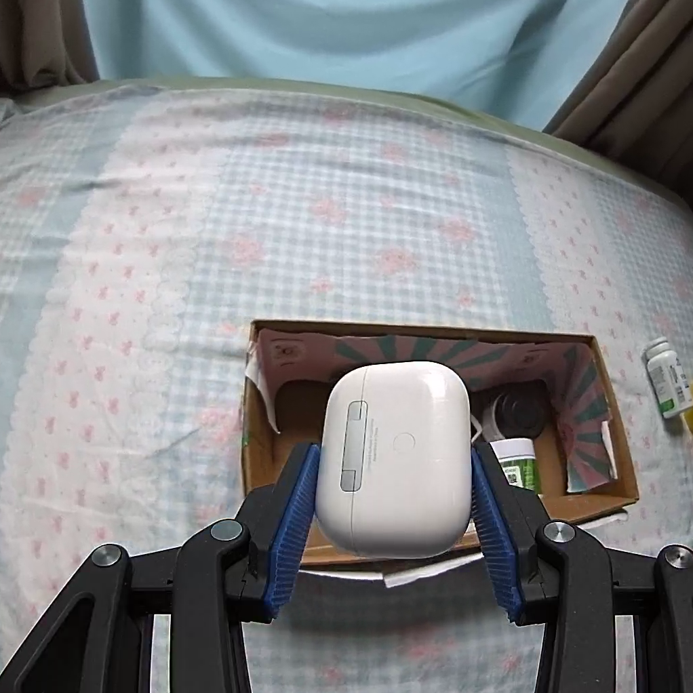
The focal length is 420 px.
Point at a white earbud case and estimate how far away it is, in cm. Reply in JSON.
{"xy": [394, 458], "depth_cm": 10.2}
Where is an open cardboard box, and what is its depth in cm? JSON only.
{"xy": [618, 448], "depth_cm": 33.7}
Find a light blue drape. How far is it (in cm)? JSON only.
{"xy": [361, 1], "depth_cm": 63.9}
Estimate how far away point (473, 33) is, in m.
0.719
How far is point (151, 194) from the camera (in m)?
0.443
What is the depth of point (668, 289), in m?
0.622
